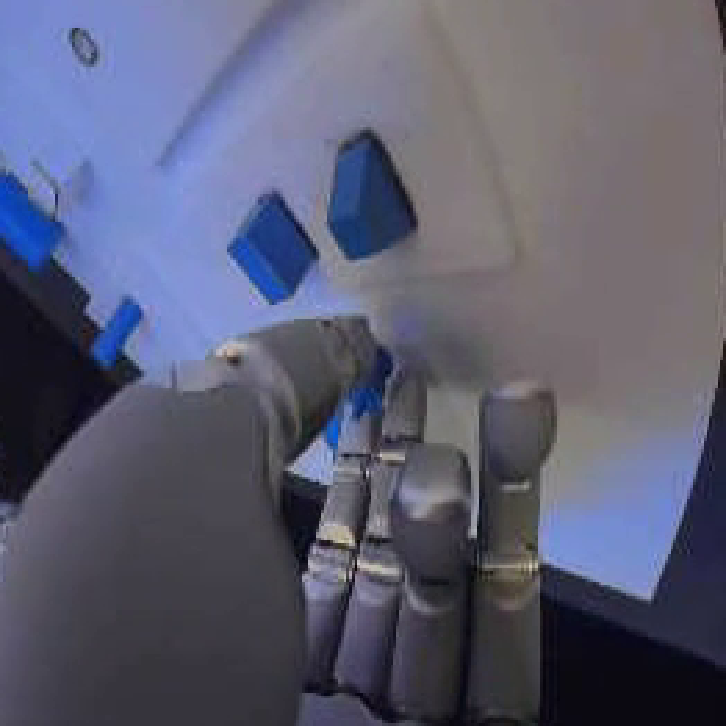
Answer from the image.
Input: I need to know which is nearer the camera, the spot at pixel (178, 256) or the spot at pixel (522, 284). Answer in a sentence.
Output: That would be the spot at pixel (522, 284).
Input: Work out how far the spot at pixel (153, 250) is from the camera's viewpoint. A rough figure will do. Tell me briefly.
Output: Around 0.17 m.
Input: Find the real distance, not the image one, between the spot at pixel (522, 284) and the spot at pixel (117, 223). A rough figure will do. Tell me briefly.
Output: Somewhere around 0.18 m.
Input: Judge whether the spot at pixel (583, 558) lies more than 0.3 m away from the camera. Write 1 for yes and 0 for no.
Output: 0
